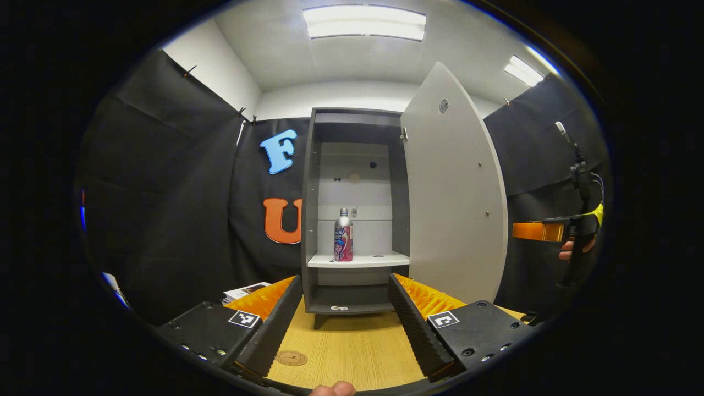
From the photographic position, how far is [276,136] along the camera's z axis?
1088 millimetres

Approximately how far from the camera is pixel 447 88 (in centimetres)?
30.9

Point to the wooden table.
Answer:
(352, 352)

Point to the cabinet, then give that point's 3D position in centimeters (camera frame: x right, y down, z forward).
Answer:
(357, 215), at (3.1, 8.2, 79.4)

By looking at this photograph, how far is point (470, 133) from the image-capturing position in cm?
27.3

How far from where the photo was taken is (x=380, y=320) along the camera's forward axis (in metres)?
0.559

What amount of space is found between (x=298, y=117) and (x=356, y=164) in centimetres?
72.3

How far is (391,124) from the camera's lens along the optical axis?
62.8cm

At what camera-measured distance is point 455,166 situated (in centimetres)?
33.5

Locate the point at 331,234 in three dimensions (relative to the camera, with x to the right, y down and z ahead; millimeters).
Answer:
(-84, 177, 761)

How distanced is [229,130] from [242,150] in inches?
7.93

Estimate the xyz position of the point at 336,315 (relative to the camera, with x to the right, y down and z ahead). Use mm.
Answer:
(-64, 581, 613)

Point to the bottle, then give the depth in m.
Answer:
(344, 235), 0.537 m

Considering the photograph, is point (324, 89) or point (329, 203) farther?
point (324, 89)

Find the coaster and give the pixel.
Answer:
(291,358)

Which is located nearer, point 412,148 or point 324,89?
point 412,148

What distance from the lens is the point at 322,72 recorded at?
1.543 metres

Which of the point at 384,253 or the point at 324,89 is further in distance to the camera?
the point at 324,89

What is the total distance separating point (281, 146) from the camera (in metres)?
1.073

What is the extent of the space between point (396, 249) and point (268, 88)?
8.144ft

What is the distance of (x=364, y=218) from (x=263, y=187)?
66.2 cm
